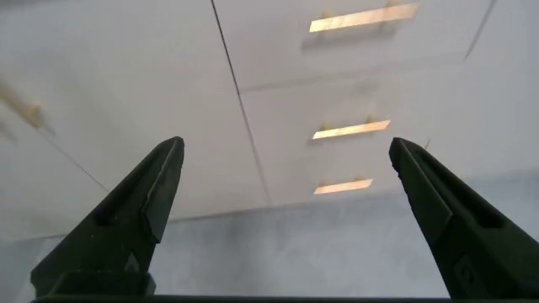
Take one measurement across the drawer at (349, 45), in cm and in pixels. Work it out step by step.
Physical size ≈ 42.6 cm
Edge pixels: (226, 45), (470, 45)
Size in pixels = 470 − 226 = 244 px
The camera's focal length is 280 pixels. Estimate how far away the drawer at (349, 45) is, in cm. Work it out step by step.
Distance from the camera = focal length × physical size / size in pixels = 280 × 42.6 / 244 = 48.9 cm
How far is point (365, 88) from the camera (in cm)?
53.4
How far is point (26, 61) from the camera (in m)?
0.417
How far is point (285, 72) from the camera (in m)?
0.482
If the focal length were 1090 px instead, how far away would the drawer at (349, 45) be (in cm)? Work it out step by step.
Distance from the camera = focal length × physical size / size in pixels = 1090 × 42.6 / 244 = 190.3 cm
